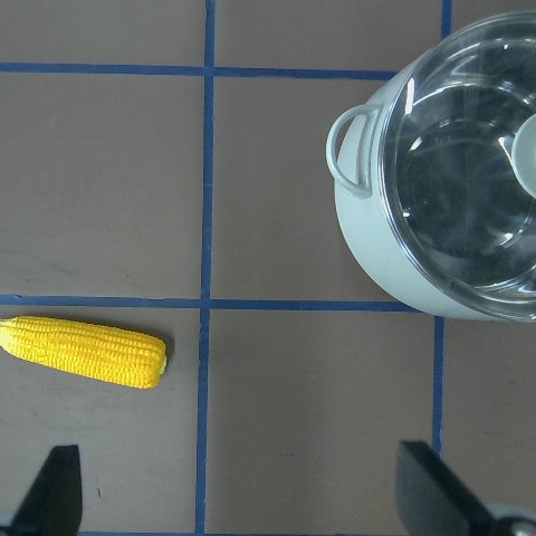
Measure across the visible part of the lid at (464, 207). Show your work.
Real size ≈ 21.2 cm
Endpoints: (464, 29), (464, 304)
Size in pixels = 304 - 29 = 275 px
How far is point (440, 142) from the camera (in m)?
0.480
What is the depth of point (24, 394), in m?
0.526
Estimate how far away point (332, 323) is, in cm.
52.8
